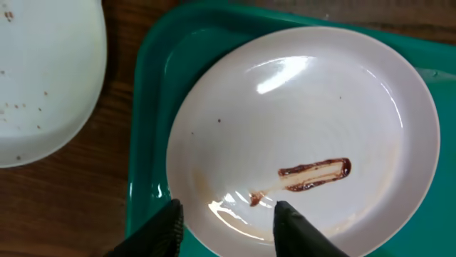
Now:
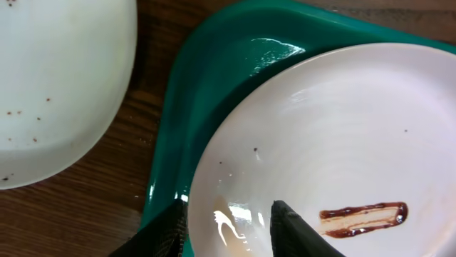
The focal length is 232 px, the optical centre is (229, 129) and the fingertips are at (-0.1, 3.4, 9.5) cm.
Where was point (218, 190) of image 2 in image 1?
[193, 159]
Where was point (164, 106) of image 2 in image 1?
[134, 91]
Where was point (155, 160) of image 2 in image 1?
[134, 135]
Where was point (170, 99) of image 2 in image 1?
[139, 86]
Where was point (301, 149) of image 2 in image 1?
[257, 118]
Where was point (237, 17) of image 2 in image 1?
[184, 15]
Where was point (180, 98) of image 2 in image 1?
[148, 84]
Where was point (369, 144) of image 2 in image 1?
[311, 111]
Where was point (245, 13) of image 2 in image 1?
[190, 11]
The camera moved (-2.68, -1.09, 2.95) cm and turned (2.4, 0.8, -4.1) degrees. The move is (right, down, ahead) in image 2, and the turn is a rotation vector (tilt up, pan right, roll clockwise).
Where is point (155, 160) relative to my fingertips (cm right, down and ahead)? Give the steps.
Match in image 1: (134, 135)
Lens distortion: small
Corrected for the turn = (134, 135) rotated by (-2.4, -0.8, 4.1) degrees = (130, 138)
Parallax in x = 130 − 155 = -25 px
Pixels from centre = 130 − 229 = -99 px
Depth = (focal length × move right − pixels from centre × move ahead) / parallax = (232 × (-2.68) − (-99) × 2.95) / (-25) = (-621.76 − (-292.05)) / (-25) = -329.71 / (-25) = 13.2 cm
Right of the camera = (x − centre x) × depth / focal length = (155 − 229) × 13.2 / 232 = -4.2 cm
Down from the camera = (y − centre y) × depth / focal length = (160 − 129) × 13.2 / 232 = 1.8 cm
From the fingertips = (right, down, depth) − fingertips = (-4.2, 1.8, 13.2) − (-0.1, 3.4, 9.5) = (-4.1, -1.6, 3.7) cm
Is that point where the fingertips would close? no
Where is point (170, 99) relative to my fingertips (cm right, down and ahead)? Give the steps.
Match in image 1: (139, 86)
Lens distortion: small
Corrected for the turn = (139, 86) rotated by (-2.4, -0.8, 4.1) degrees = (139, 89)
Parallax in x = 139 − 170 = -31 px
Pixels from centre = 139 − 229 = -90 px
Depth = (focal length × move right − pixels from centre × move ahead) / parallax = (232 × (-2.68) − (-90) × 2.95) / (-31) = (-621.76 − (-265.5)) / (-31) = -356.26 / (-31) = 11.5 cm
Right of the camera = (x − centre x) × depth / focal length = (170 − 229) × 11.5 / 232 = -2.9 cm
Down from the camera = (y − centre y) × depth / focal length = (99 − 129) × 11.5 / 232 = -1.5 cm
From the fingertips = (right, down, depth) − fingertips = (-2.9, -1.5, 11.5) − (-0.1, 3.4, 9.5) = (-2.8, -4.9, 2.0) cm
Is that point where the fingertips would close? no
